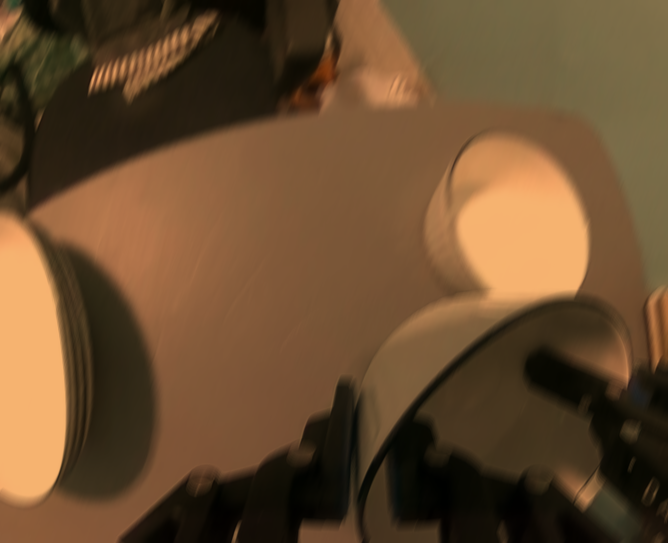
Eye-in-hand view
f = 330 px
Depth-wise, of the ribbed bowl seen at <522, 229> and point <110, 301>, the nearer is point <110, 301>.
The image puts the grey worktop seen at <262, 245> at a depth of 7.2 inches.
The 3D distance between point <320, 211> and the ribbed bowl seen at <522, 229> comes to 5.3 inches.
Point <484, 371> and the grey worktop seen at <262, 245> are 5.3 inches apart.
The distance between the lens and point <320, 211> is 7.6 inches.
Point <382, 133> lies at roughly 8.2 inches from the camera.
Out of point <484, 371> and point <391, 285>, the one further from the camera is point <391, 285>.
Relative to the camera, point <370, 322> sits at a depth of 7.4 inches.
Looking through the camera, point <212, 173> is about 7.3 inches away.
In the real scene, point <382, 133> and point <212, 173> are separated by 4.5 inches, point to point.
